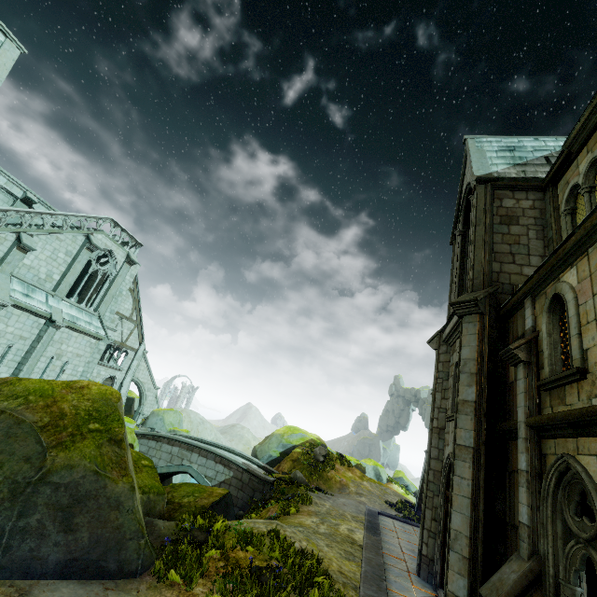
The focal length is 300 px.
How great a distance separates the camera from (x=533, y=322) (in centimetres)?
769

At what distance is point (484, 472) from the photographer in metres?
7.68

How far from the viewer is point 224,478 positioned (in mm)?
19750

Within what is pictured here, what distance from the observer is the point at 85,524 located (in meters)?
6.41

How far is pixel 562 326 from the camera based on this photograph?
22.0ft

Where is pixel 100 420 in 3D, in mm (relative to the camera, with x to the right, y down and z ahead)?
(-5655, 3473, 8516)

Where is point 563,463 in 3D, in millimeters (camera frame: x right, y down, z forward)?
(4984, 3092, 5605)

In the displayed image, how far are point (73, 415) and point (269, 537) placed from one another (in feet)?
21.6

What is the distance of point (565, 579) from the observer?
5.26 meters

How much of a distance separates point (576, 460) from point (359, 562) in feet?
27.7

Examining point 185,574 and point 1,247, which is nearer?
point 185,574

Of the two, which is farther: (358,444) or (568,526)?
(358,444)

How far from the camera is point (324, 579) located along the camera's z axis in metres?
7.55

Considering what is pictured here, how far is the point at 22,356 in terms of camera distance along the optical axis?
16906mm

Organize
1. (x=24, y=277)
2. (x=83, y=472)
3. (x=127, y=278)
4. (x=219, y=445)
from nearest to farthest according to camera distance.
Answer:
1. (x=83, y=472)
2. (x=24, y=277)
3. (x=219, y=445)
4. (x=127, y=278)

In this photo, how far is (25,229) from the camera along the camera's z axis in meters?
16.8

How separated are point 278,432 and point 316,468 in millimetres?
6339

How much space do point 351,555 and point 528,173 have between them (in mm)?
16117

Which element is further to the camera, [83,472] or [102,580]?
[83,472]

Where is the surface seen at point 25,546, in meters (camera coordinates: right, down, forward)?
(-5.24, 4.76, 5.73)

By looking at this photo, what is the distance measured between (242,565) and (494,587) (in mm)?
5523

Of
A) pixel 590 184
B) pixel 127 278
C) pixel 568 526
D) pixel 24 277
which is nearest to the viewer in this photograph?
pixel 568 526

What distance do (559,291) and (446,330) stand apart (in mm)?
6187
